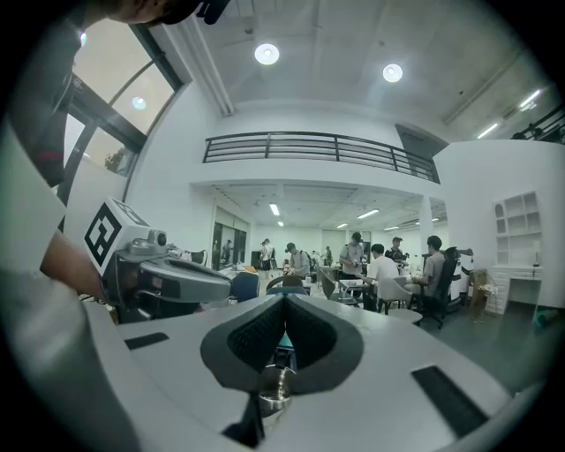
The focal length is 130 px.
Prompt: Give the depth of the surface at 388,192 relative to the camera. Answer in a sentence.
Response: In this image, the depth of the surface at 388,192 is roughly 2.70 m.

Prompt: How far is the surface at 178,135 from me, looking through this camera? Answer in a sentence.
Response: Along the camera's viewing axis, the surface at 178,135 is 2.15 m out.

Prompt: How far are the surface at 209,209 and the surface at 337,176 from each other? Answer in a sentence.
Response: The Euclidean distance from the surface at 209,209 to the surface at 337,176 measures 3.64 m.

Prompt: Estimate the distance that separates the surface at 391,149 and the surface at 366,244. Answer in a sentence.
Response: The segment joining the surface at 391,149 and the surface at 366,244 has a length of 5.89 m.

